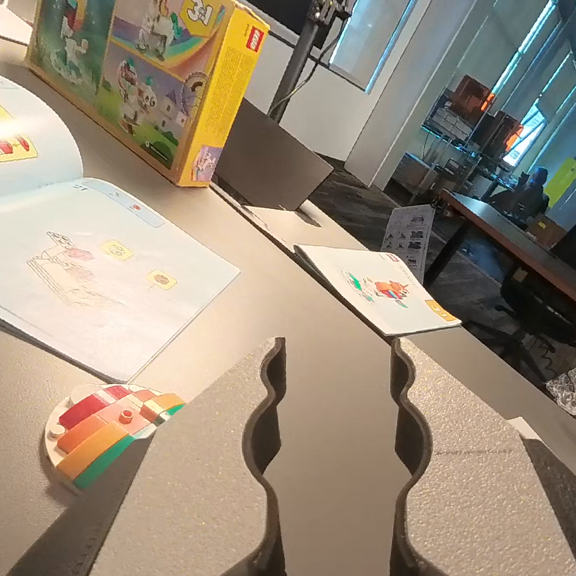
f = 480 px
Compute the depth of the yellow set box at (134, 44) in camera coordinates. Answer in mm. Digits only.
451
please estimate depth for the open instruction booklet at (18, 222)
Answer in mm. Digits only.
282
Which one is more in the foreground, the partly built round model at (106, 428) or the smaller booklet at (380, 290)?
partly built round model
